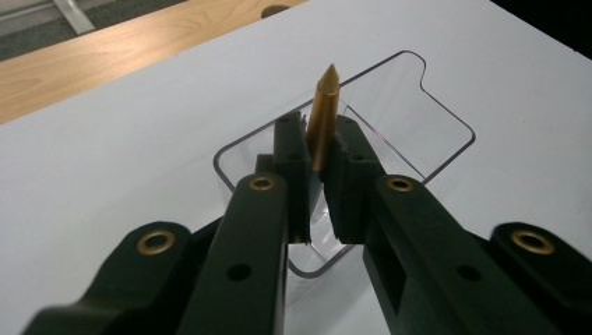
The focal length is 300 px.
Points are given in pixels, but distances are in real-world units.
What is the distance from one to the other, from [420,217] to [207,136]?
208 millimetres

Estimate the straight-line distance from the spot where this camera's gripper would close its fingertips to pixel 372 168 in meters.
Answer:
0.027

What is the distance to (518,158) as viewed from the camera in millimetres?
272

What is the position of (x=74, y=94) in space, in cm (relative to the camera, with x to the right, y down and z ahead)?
(-20.6, -6.8, 27.9)

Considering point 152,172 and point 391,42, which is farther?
point 391,42

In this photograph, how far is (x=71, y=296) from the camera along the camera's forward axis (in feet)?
0.582

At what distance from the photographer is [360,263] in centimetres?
20.8

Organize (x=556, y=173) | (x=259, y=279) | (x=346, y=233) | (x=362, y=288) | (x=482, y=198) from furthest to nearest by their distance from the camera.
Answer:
(x=556, y=173), (x=482, y=198), (x=362, y=288), (x=346, y=233), (x=259, y=279)

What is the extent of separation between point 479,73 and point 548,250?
12.85 inches

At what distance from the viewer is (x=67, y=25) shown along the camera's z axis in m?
1.226

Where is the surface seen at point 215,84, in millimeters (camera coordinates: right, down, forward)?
(-74, -76, 277)

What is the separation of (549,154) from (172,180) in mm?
332

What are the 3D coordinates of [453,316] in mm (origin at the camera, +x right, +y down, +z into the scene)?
(25, 23, 47)

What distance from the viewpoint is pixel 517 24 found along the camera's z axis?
1.252 feet

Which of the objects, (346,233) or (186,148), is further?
(186,148)

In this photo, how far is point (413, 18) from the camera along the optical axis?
0.364 metres

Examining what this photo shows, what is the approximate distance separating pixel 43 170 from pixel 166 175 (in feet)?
0.279

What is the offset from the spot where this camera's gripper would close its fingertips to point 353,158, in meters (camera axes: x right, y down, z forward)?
(0.012, 0.002, -0.018)

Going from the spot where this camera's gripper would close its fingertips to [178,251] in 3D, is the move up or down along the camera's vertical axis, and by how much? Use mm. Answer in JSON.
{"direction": "down", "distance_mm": 22}

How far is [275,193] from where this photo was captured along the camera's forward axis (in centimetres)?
7.7

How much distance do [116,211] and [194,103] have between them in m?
0.108

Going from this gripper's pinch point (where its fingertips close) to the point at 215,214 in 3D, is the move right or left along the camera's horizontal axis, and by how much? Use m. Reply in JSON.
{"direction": "left", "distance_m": 0.061}

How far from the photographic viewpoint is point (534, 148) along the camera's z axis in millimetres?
281

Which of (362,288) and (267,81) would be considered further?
(267,81)

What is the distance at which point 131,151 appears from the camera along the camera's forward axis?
0.232m

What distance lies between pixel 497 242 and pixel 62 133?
284 mm

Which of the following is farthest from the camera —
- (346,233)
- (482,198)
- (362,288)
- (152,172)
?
(482,198)
